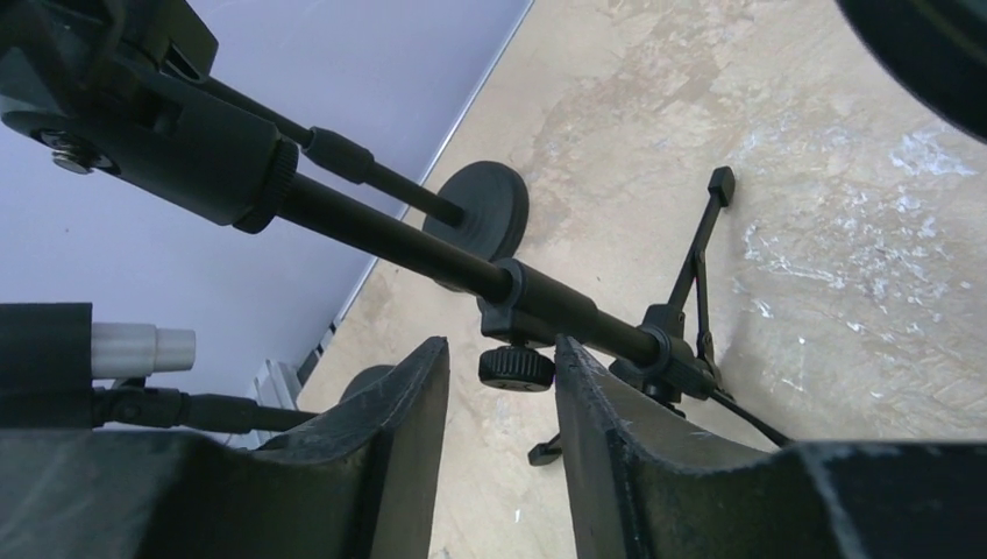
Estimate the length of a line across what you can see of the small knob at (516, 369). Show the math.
Physical size: about 1.5 cm
Edges: (514, 390), (519, 346)
Size in pixels = sqrt((519 - 514)^2 + (390 - 346)^2) = 44 px
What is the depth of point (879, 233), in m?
0.23
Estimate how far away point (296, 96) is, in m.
0.46
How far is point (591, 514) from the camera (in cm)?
9.0
